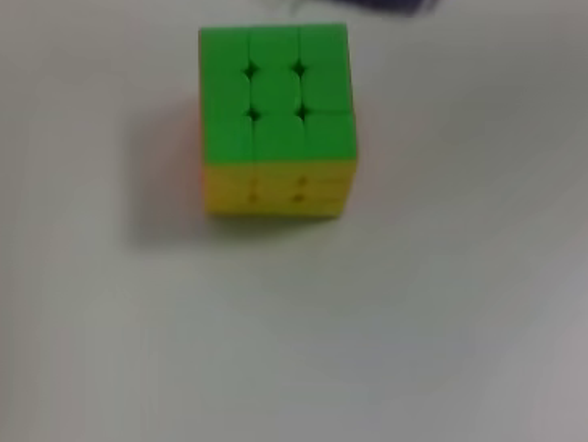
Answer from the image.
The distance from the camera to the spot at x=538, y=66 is 17 inches.
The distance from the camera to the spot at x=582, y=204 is 16 inches.
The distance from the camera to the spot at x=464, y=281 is 15 inches.
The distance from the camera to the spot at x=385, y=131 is 16 inches.
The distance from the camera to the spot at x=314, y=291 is 15 inches.
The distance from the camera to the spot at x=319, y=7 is 17 inches.
